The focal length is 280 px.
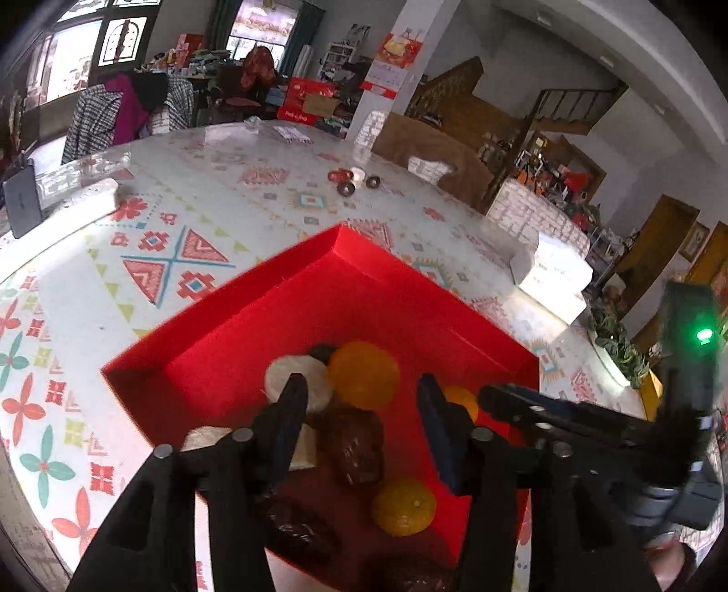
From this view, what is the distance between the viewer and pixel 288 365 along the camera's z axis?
0.140 metres

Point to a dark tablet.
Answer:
(20, 201)

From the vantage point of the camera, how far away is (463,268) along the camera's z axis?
0.368m

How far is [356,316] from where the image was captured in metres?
0.226

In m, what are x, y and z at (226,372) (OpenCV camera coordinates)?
(-0.082, 0.040, 0.151)

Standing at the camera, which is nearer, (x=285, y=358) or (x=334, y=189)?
(x=285, y=358)

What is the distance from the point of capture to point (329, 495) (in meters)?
0.124

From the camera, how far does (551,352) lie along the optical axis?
313mm

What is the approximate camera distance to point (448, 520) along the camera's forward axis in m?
0.130

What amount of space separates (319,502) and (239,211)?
11.26 inches

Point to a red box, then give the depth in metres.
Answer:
(226,327), 0.173 metres

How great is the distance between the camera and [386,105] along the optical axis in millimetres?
2017

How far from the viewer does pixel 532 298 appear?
1.324 feet

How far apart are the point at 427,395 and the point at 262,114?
11.719 feet

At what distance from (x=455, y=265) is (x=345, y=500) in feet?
1.054

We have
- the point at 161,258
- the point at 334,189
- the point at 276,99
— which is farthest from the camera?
the point at 276,99

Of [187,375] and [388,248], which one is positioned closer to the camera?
[187,375]

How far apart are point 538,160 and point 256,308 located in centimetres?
303.9

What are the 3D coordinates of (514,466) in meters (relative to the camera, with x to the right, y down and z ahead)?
(0.041, 0.043, 0.058)

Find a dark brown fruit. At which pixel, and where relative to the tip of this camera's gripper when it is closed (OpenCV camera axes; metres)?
[355, 446], offset (-0.004, 0.034, -0.004)
